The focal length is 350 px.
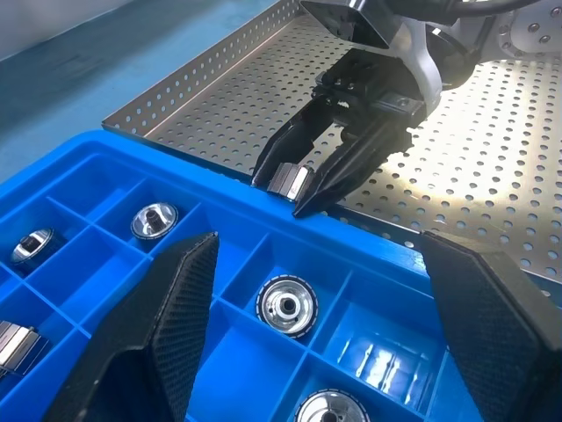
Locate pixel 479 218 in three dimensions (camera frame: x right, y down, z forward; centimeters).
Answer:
(15.1, 0.3, 25.9)

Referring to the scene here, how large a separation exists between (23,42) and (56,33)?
5.8cm

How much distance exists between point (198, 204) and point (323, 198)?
9.0 centimetres

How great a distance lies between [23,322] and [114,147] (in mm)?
132

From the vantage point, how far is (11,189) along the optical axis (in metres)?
0.233

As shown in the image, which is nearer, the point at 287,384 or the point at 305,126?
the point at 287,384

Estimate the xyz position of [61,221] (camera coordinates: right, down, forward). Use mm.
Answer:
(-165, 5, 254)

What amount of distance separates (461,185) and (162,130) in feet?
1.009

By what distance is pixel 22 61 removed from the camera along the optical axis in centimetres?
52.7

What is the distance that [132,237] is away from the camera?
0.253 meters

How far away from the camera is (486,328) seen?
2.73 inches

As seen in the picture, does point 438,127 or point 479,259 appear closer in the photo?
point 479,259

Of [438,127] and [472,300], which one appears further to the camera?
[438,127]

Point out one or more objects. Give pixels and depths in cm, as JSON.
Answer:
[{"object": "roller", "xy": [289, 180], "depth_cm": 20.0}]

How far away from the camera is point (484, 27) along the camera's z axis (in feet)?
0.633

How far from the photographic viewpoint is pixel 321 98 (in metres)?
0.216

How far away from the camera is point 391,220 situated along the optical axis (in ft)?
0.865

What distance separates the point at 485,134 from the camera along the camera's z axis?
32.5cm
